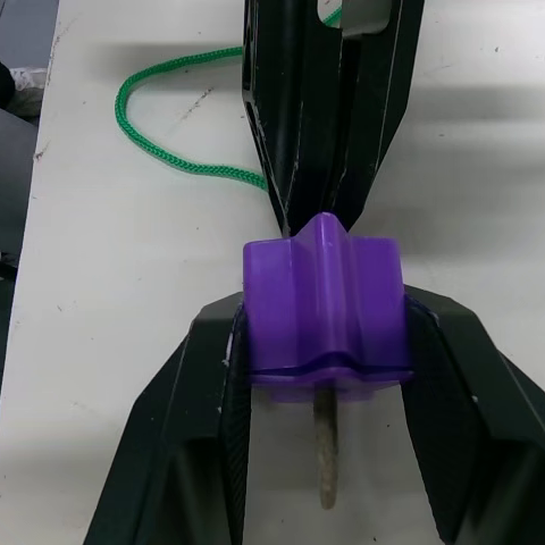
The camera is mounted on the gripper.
In camera coordinates, the small purple plastic block at <327, 301> has a depth of 0.08 m.
The physical width of the small purple plastic block at <327, 301> comes out to 0.03 m.
